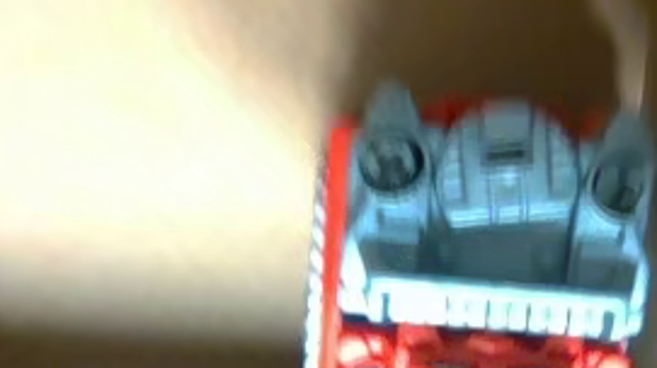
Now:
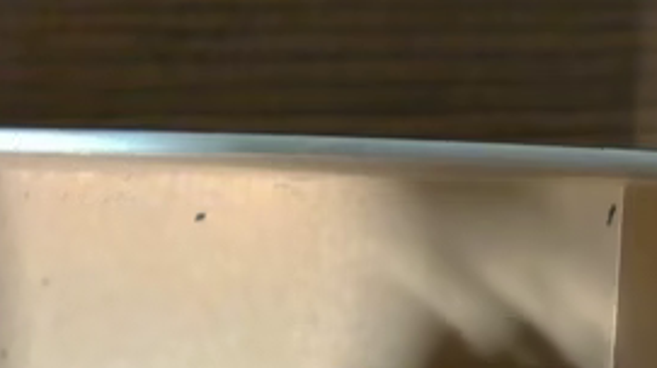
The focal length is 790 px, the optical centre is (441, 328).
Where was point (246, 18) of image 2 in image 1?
out of view
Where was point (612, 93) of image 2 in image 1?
out of view
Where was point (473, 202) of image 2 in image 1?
out of view
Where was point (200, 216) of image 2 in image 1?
out of view
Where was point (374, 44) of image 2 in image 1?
out of view
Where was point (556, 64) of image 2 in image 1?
out of view
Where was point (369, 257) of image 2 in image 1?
out of view
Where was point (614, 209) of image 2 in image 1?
out of view
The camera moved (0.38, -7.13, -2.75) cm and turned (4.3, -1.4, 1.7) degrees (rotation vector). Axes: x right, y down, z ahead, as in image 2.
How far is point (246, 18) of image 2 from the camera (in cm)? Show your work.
Match in image 1: out of view, so can't triangulate
Depth by eye ≈ 20.2 cm
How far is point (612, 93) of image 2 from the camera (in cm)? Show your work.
Match in image 1: out of view, so can't triangulate
Depth by eye ≈ 20.7 cm
